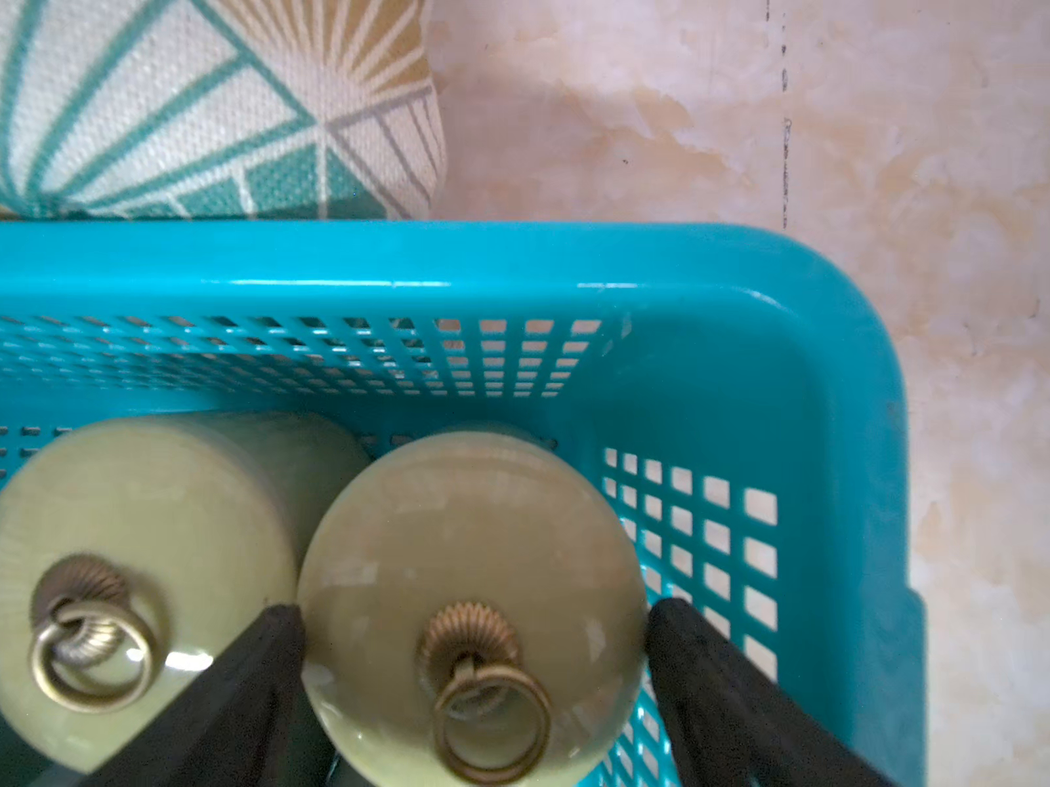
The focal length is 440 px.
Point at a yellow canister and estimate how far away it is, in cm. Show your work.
Pixel: (469, 532)
Edges: (300, 608), (648, 608)
Span in pixels = 648 - 300 = 348 px
Actual span ≈ 7.6 cm
Depth = focal length * actual span / span in pixels = 440 * 7.6 / 348 = 9.6 cm
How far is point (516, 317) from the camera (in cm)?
9.5
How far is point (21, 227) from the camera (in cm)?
8.7
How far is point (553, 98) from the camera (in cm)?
19.1
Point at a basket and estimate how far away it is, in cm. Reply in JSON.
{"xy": [382, 265], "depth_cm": 8.5}
